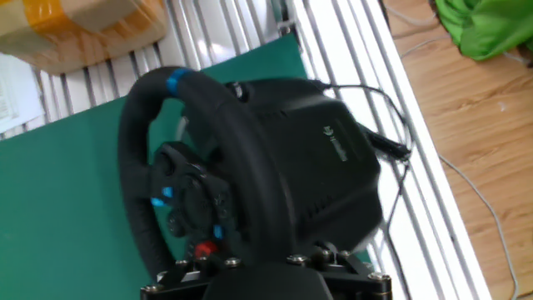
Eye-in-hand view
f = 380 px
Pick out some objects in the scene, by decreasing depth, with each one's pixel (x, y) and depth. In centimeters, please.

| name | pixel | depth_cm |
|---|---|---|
| white cable | [412, 21] | 140.7 |
| green plastic bag | [480, 29] | 128.4 |
| white paper sheet | [20, 103] | 59.7 |
| green mat | [65, 232] | 55.8 |
| cardboard box | [55, 37] | 49.0 |
| black racing steering wheel | [266, 204] | 25.7 |

